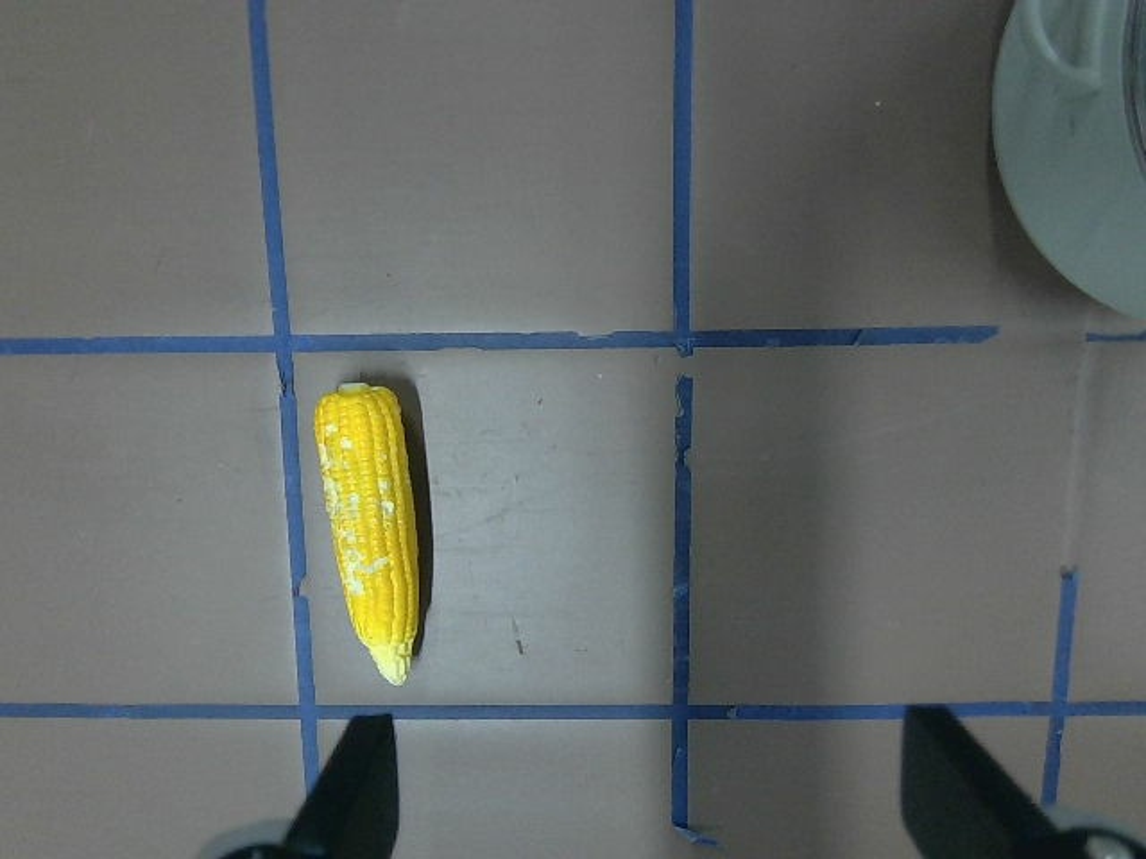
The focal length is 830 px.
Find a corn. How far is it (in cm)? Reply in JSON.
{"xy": [360, 437], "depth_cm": 45.8}
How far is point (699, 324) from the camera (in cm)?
48.9
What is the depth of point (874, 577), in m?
0.514
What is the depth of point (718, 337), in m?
0.490
